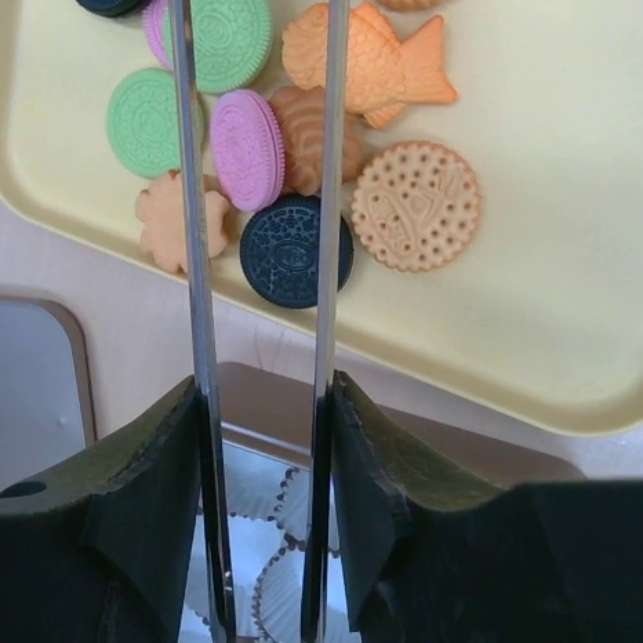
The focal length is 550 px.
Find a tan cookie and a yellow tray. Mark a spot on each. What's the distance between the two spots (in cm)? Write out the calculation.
Tan cookie: pixel (417, 200), depth ~ 20.3 cm
Yellow tray: pixel (580, 311), depth ~ 20.7 cm
Difference in the image plane ~ 7.5 cm
Depth difference = 20.7 - 20.3 = 0.4 cm
Distance = sqrt(difference in the image plane**2 + depth difference**2) = sqrt(7.5**2 + 0.4**2) = 7.5 cm
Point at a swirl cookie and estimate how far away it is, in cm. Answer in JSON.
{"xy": [298, 108], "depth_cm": 19.4}
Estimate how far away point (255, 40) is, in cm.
19.9
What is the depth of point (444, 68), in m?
0.197
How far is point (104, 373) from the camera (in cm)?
28.1
